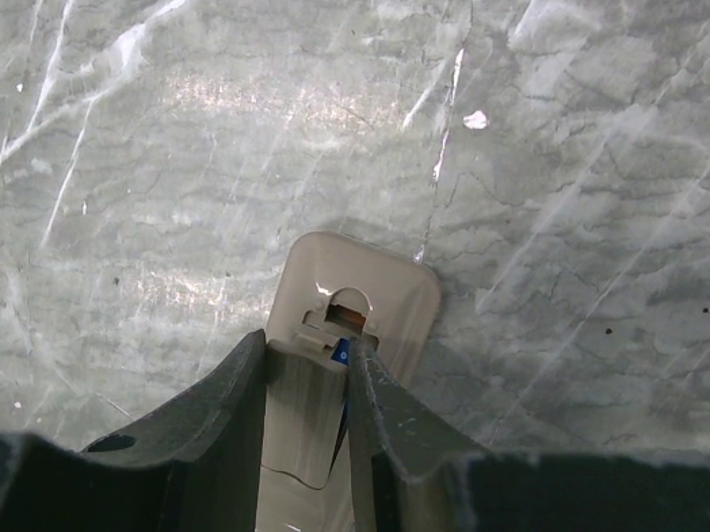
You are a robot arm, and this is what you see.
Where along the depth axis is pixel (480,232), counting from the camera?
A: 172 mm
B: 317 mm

A: 172 mm

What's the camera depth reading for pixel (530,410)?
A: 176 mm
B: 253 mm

A: 176 mm

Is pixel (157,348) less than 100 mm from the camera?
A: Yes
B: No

B: No

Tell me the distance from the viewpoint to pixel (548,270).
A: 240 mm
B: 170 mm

B: 170 mm

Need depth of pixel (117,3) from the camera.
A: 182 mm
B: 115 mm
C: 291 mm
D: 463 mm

A: 182 mm

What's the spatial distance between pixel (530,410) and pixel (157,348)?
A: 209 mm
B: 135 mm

B: 135 mm

